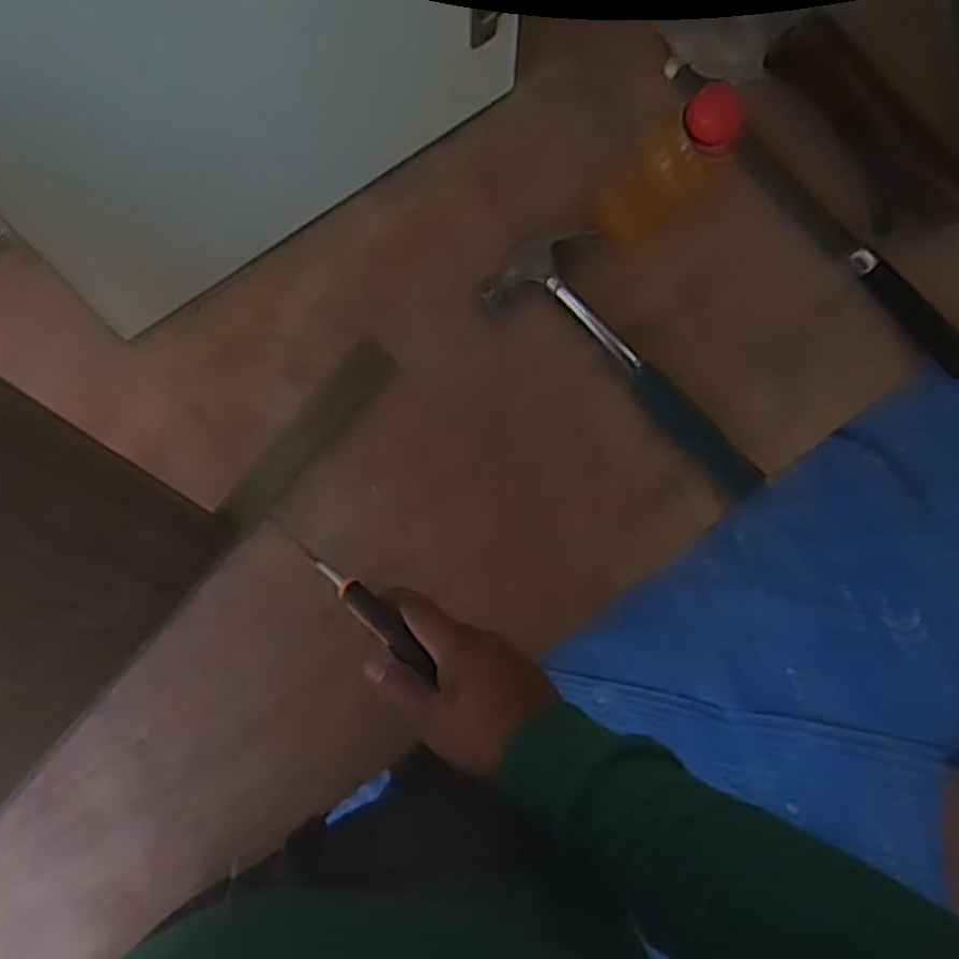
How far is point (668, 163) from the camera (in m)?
0.521
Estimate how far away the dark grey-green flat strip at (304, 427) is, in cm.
60.6
